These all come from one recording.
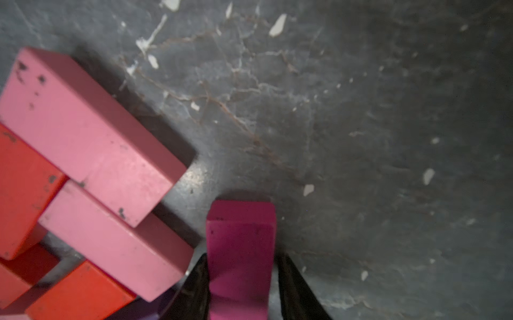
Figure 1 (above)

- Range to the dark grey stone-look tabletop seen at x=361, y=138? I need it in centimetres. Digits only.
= 7.4
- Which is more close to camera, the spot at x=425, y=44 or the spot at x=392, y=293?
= spot at x=425, y=44
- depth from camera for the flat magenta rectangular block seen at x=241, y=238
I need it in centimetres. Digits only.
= 7.5
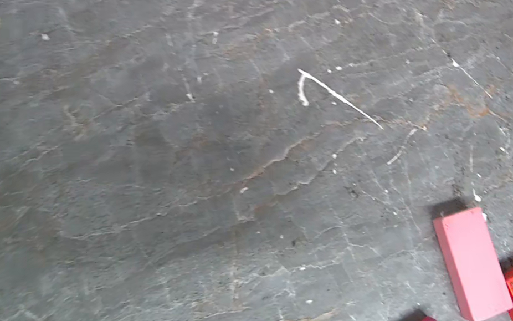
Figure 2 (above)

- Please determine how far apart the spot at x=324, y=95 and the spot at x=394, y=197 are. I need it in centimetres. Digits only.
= 7.9
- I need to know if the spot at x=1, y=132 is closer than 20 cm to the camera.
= No.
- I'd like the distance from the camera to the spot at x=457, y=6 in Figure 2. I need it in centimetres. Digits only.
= 25.5
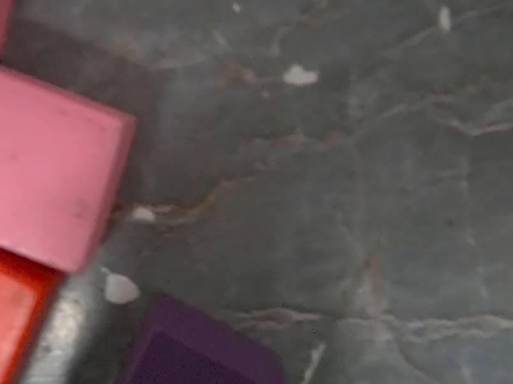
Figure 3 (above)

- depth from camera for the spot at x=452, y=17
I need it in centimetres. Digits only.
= 8.8
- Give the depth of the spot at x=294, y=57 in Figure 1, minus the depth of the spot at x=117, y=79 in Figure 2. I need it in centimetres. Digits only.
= -19.2
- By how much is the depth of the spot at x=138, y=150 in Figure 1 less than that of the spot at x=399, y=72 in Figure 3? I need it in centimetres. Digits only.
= 2.3
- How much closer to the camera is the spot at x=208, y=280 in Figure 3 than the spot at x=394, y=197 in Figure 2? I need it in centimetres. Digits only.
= 13.9
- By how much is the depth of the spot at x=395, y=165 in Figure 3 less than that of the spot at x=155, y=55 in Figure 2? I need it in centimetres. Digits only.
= 16.8
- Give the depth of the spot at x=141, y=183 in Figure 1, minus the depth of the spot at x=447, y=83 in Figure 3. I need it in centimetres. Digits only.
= -2.1
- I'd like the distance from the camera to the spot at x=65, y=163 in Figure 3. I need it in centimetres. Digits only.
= 6.9
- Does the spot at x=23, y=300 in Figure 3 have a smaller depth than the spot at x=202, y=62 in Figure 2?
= Yes.
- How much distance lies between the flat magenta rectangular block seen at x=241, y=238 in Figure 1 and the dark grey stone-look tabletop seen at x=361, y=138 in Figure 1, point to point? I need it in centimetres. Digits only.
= 6.3
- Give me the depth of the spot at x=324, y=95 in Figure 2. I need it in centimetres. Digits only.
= 24.7
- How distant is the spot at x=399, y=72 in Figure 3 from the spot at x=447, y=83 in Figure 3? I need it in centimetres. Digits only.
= 0.9
